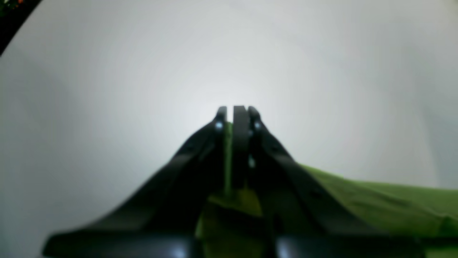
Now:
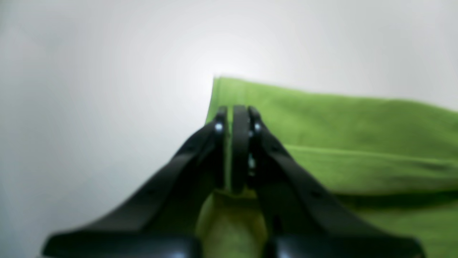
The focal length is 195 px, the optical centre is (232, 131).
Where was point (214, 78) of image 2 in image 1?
hidden
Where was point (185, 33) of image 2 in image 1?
[179, 125]
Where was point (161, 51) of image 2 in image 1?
[157, 143]
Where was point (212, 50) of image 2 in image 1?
hidden
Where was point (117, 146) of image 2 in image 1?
hidden
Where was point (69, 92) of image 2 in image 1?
[69, 181]
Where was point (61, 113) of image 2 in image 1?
[58, 203]
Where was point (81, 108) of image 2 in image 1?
[78, 199]
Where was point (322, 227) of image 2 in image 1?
on the gripper
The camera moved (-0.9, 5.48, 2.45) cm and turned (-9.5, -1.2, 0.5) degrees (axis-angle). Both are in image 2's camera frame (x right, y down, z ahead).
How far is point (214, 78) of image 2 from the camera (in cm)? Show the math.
In image 1: hidden, so can't triangulate
Depth ≈ 17.1 cm
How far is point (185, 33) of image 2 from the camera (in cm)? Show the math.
In image 1: (179, 125)
Lens distortion: small
Corrected for the turn = (179, 125) rotated by (9.5, 1.2, -0.5) degrees = (182, 93)
Parallax in y = 93 − 33 = 60 px
Pixels from centre = 93 − 131 = -38 px
Depth = (focal length × move down − pixels from centre × move ahead) / parallax = (195 × 5.48 − (-38) × 2.45) / 60 = (1068.6 − (-93.1)) / 60 = 1161.7 / 60 = 19.4 cm
